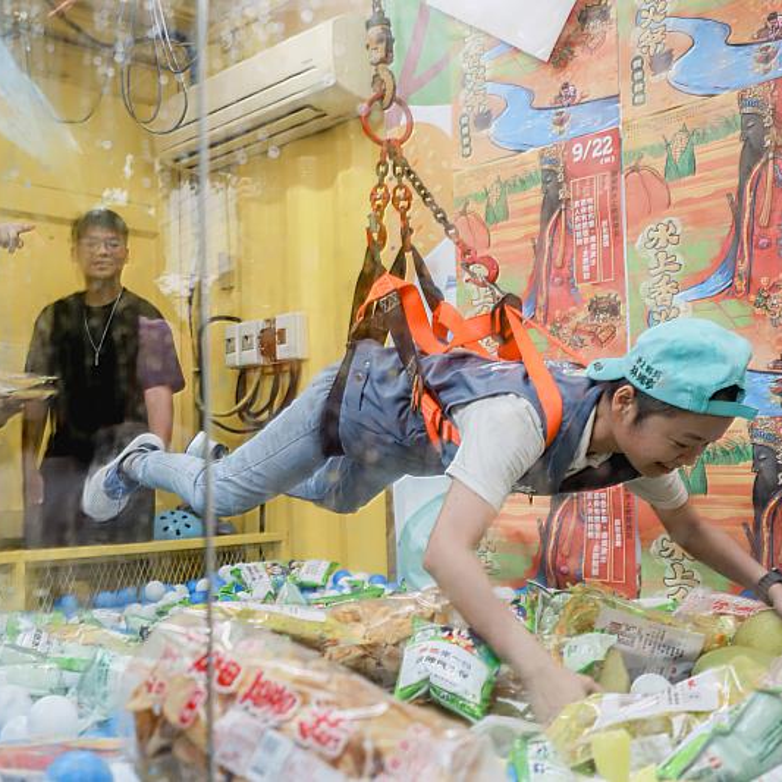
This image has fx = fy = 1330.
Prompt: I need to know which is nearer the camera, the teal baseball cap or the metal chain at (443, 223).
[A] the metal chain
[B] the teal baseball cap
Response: B

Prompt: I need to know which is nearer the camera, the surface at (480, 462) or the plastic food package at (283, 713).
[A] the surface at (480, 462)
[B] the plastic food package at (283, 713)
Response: B

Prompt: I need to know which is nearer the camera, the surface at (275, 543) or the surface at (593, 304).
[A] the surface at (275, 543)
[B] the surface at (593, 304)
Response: A

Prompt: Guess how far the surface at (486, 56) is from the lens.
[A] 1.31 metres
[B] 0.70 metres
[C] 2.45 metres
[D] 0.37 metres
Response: C

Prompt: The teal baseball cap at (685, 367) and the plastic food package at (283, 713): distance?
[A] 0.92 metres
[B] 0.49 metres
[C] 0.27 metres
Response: A

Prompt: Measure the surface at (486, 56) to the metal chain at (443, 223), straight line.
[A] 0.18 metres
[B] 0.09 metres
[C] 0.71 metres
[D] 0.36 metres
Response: D

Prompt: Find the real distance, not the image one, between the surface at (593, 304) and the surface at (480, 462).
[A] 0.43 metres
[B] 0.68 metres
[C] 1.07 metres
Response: B

